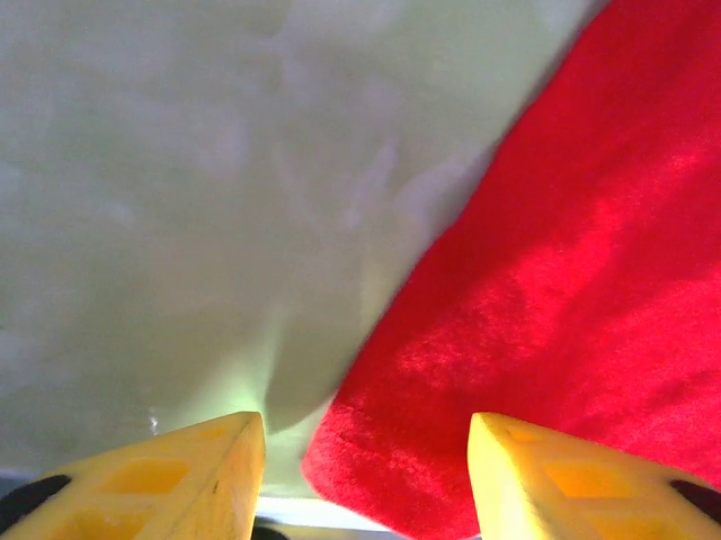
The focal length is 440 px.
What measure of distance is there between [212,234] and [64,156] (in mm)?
24

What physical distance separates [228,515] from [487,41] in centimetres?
8.9

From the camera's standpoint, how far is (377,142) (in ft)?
0.243

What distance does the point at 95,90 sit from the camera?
6.4 cm

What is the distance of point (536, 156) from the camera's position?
0.262ft

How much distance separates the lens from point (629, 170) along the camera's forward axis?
8.4cm

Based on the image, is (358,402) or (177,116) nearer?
(177,116)

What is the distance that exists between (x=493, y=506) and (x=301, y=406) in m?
0.042

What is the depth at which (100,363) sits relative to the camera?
0.081 meters

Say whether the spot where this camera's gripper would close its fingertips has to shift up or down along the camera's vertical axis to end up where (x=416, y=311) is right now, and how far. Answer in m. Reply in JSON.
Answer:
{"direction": "up", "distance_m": 0.021}

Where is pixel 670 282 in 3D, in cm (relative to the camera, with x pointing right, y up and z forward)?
(6.9, -0.3, 9.8)

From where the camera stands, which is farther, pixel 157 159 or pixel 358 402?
pixel 358 402

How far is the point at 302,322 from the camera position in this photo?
0.280 feet

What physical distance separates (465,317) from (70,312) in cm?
7.4

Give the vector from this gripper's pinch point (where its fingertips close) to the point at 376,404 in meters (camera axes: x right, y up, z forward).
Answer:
(0.002, 0.001, 0.001)

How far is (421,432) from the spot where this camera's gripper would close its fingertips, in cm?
1.5

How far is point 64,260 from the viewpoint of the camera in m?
0.073

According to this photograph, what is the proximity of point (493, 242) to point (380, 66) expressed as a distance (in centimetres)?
3.9

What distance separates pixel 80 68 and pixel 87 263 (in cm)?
3.0

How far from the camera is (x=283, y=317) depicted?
84 mm

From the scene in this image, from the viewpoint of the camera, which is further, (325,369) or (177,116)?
(325,369)

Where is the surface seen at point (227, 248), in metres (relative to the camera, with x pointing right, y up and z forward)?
(-0.023, 0.004, 0.077)

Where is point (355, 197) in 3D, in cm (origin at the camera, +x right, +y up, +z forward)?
(-0.1, 1.3, 7.7)

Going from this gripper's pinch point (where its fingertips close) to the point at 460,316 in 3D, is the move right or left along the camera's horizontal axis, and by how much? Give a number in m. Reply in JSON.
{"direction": "right", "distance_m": 0.019}

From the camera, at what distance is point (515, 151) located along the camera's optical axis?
3.11 inches
